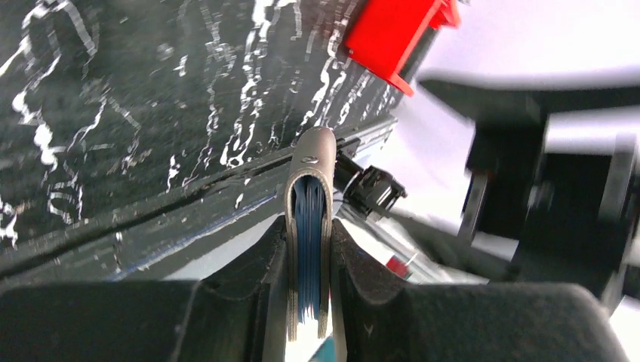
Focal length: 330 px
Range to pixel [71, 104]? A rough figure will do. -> Roughly 20 cm.
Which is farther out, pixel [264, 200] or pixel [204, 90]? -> Pixel [264, 200].
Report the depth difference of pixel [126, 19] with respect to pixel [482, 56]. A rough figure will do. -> Roughly -46 cm.
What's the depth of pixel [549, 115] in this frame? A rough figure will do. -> Roughly 20 cm.
